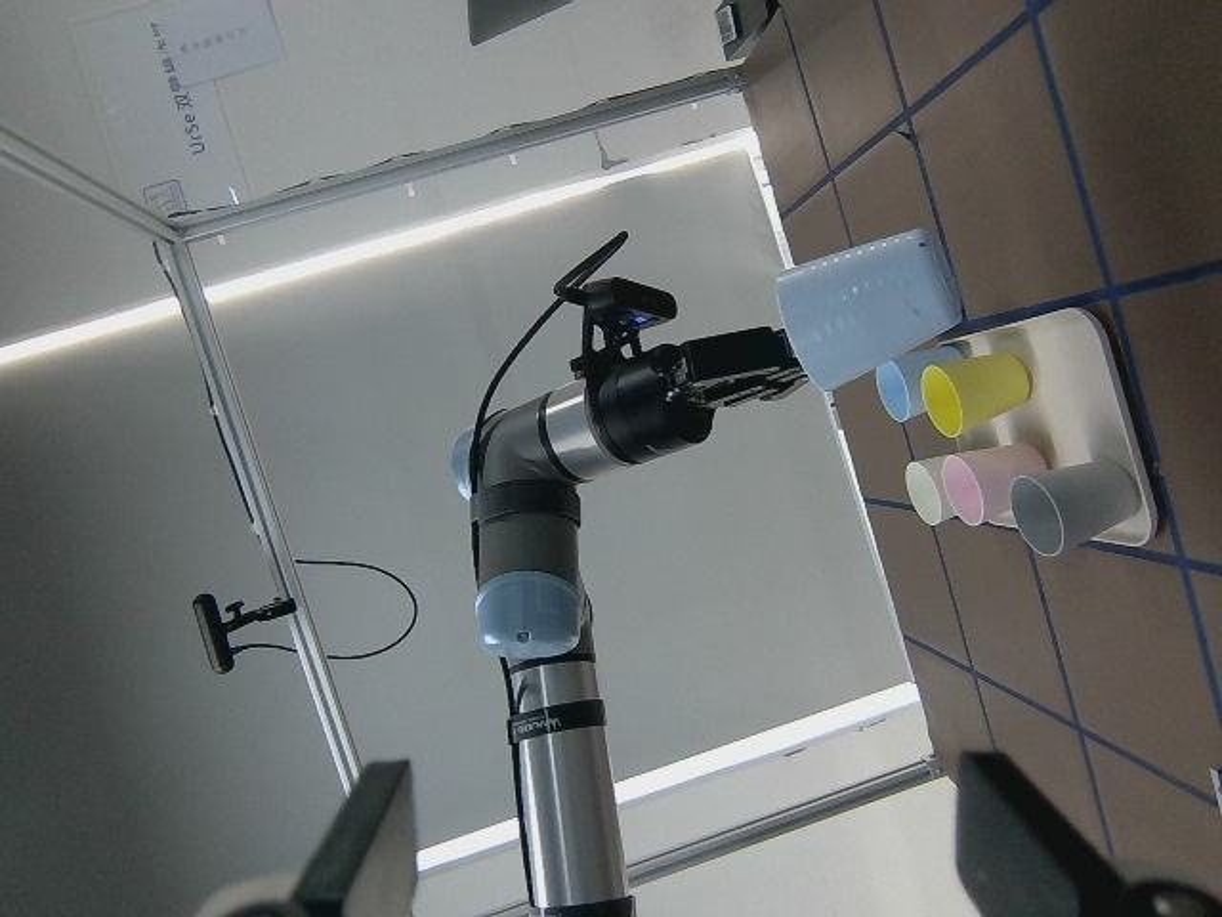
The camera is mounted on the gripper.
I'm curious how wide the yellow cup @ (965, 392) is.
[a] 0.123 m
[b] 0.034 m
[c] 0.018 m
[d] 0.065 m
d
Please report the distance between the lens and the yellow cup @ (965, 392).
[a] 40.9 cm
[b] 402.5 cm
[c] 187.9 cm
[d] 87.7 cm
d
